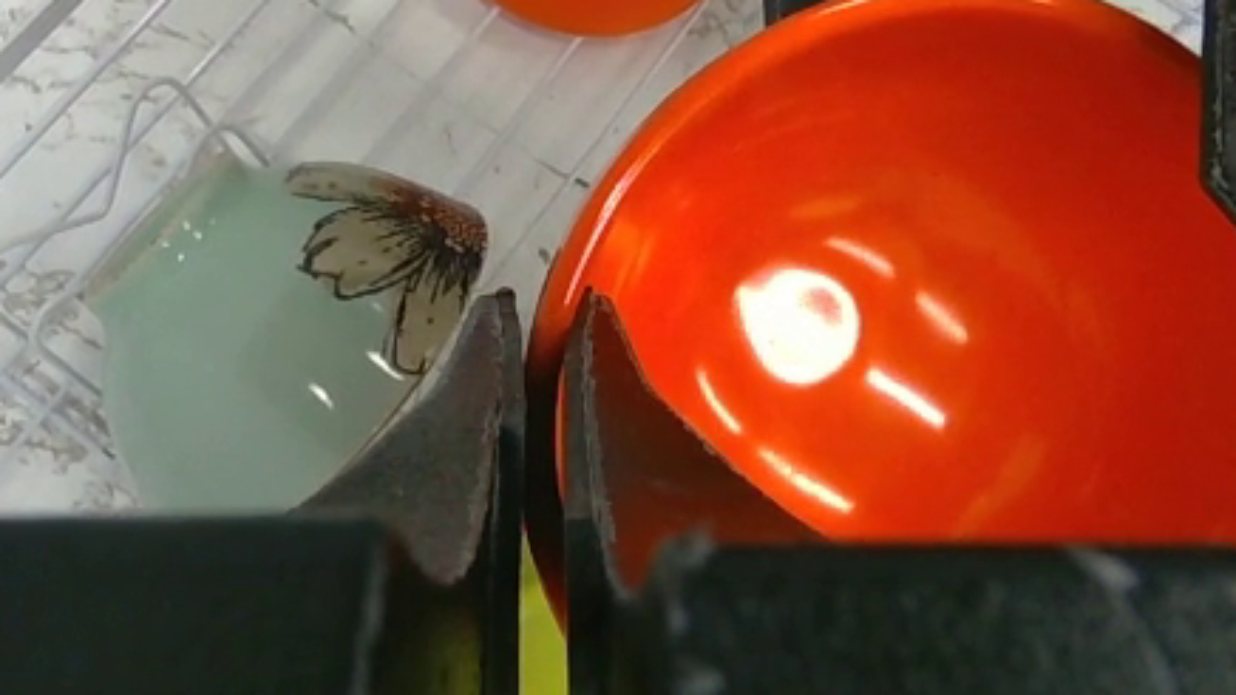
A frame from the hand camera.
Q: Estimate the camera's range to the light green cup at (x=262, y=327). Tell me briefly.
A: Looks like 26 centimeters.
